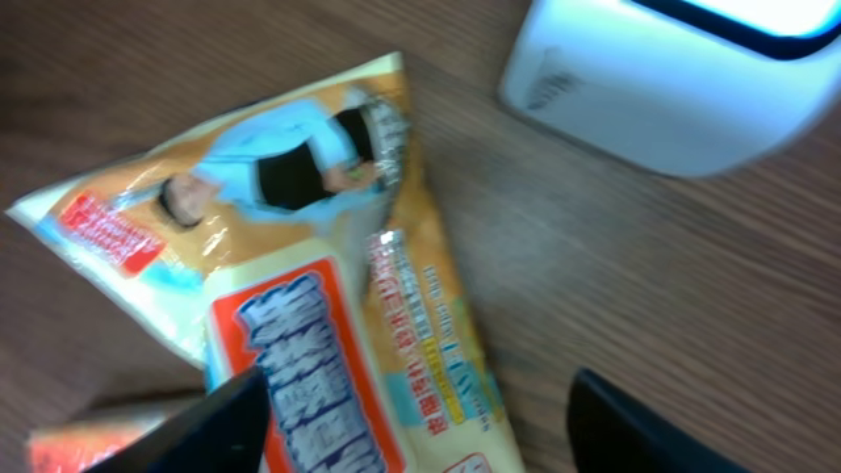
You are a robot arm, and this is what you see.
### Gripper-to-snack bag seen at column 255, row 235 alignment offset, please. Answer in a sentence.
That's 53 mm to the left and 13 mm up.

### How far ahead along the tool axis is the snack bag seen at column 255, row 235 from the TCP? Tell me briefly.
Around 55 mm to go.

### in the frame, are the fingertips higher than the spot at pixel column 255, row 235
No.

